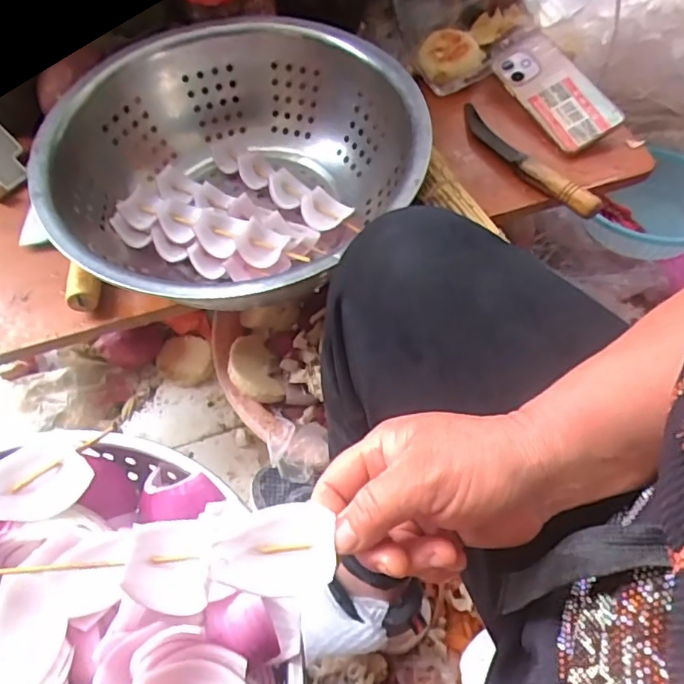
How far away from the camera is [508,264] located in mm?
348

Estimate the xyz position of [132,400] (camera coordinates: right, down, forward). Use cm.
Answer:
(-30.4, 8.5, 82.6)

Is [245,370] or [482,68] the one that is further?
[482,68]

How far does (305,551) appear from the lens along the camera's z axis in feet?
0.929

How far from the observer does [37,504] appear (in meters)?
0.355

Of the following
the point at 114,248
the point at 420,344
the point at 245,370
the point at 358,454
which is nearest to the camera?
the point at 358,454

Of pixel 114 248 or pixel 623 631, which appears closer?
pixel 623 631

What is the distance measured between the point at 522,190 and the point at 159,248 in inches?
15.85

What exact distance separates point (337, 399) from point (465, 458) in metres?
0.156

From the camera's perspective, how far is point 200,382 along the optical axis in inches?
33.11

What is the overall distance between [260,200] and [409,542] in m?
0.449

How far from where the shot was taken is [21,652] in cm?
32.1

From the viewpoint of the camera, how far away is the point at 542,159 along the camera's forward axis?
67.0cm

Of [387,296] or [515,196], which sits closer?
[387,296]

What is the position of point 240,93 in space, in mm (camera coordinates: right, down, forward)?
(-117, -285, 652)

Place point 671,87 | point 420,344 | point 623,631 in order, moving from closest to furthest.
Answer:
point 623,631 → point 420,344 → point 671,87

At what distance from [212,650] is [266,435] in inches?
11.51

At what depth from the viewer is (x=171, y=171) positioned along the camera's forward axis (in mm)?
614

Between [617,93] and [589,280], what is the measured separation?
0.304 m

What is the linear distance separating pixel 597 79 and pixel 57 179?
0.787 meters

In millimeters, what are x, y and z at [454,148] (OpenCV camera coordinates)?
(137, -236, 695)

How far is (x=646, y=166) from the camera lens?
0.680 m

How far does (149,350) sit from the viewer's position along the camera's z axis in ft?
2.683
